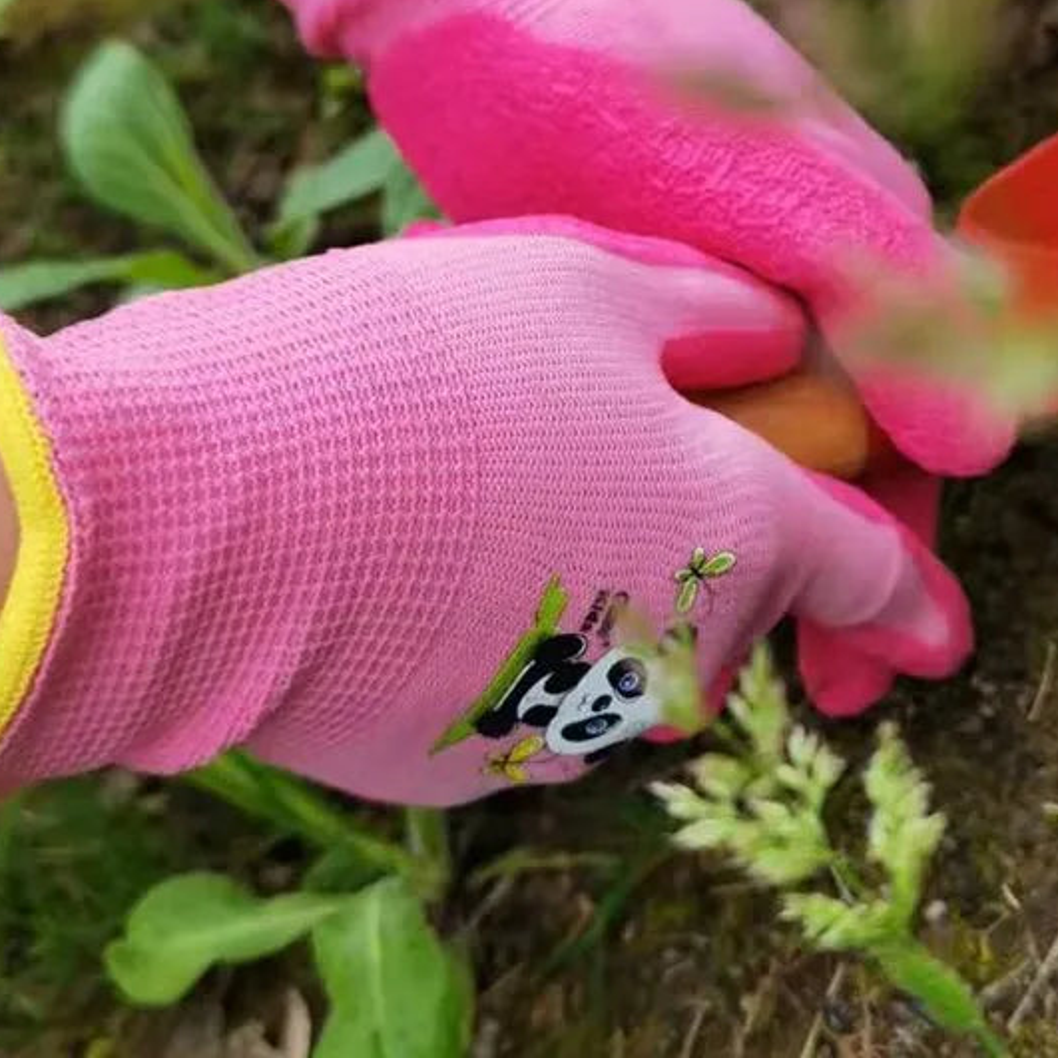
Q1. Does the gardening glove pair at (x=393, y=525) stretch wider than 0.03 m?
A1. Yes.

